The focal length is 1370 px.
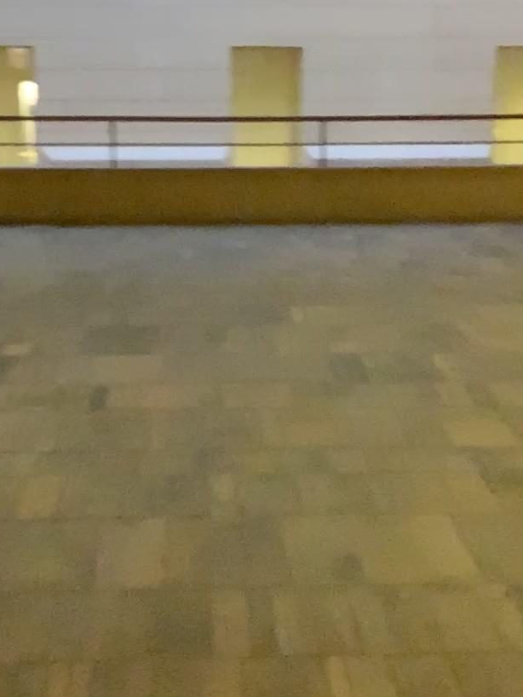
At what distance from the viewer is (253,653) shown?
11.5 feet

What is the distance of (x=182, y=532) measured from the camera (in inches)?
170

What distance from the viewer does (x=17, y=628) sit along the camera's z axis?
364 cm

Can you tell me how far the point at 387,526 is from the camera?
440 centimetres

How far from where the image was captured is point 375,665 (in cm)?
345
